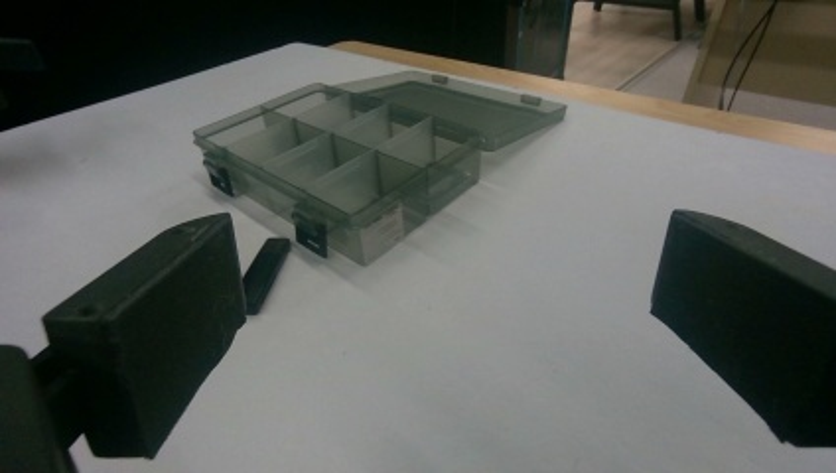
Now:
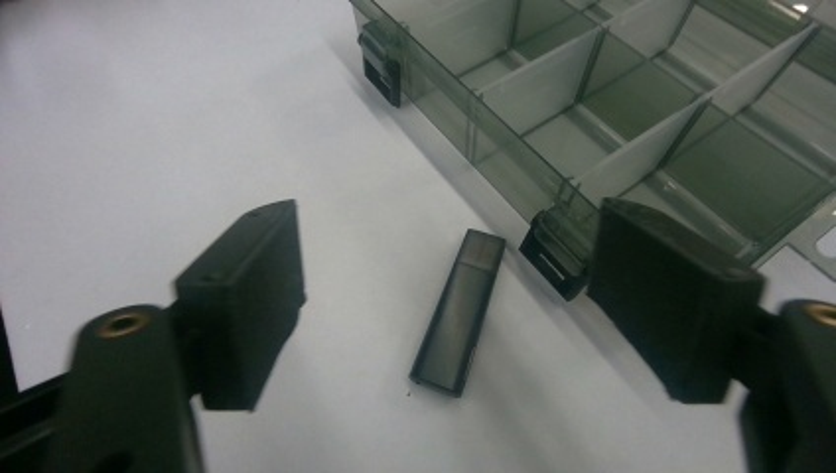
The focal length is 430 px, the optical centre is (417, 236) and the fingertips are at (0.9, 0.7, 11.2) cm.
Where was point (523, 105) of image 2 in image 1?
[298, 174]
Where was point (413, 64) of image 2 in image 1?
[234, 167]
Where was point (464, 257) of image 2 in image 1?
[263, 249]
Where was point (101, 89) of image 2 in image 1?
[29, 221]
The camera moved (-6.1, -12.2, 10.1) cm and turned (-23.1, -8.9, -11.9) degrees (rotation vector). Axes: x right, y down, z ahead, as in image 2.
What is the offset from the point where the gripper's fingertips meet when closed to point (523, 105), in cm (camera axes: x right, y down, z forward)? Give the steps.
In image 1: (298, 174)
Lens distortion: small
Corrected for the turn = (298, 174) rotated by (23.1, 8.9, 11.9) degrees = (391, -40)
Disparity in y = -40 - 105 = -145 px
Pixels from centre = -40 - 236 = -276 px
Depth = (focal length * move down - pixels from centre * move ahead) / disparity = (430 * (-12.2) - (-276) * 10.1) / (-145) = (-5246 - (-2787.6)) / (-145) = -2458.4 / (-145) = 17.0 cm
Right of the camera = (x - centre x) * depth / focal length = (523 - 417) * 17.0 / 430 = 4.2 cm
Down from the camera = (y - centre y) * depth / focal length = (105 - 236) * 17.0 / 430 = -5.2 cm
From the fingertips = (right, down, depth) - fingertips = (4.2, -5.2, 17.0) - (0.9, 0.7, 11.2) = (3.3, -5.9, 5.8) cm
Between the fingers? no
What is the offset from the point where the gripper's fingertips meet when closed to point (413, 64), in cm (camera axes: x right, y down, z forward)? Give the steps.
In image 1: (234, 167)
Lens distortion: small
Corrected for the turn = (234, 167) rotated by (23.1, 8.9, 11.9) degrees = (323, -61)
Disparity in y = -61 - 64 = -125 px
Pixels from centre = -61 - 236 = -297 px
Depth = (focal length * move down - pixels from centre * move ahead) / disparity = (430 * (-12.2) - (-297) * 10.1) / (-125) = (-5246 - (-2999.7)) / (-125) = -2246.3 / (-125) = 18.0 cm
Right of the camera = (x - centre x) * depth / focal length = (413 - 417) * 18.0 / 430 = -0.2 cm
Down from the camera = (y - centre y) * depth / focal length = (64 - 236) * 18.0 / 430 = -7.2 cm
From the fingertips = (right, down, depth) - fingertips = (-0.2, -7.2, 18.0) - (0.9, 0.7, 11.2) = (-1.1, -7.9, 6.8) cm
Between the fingers? no
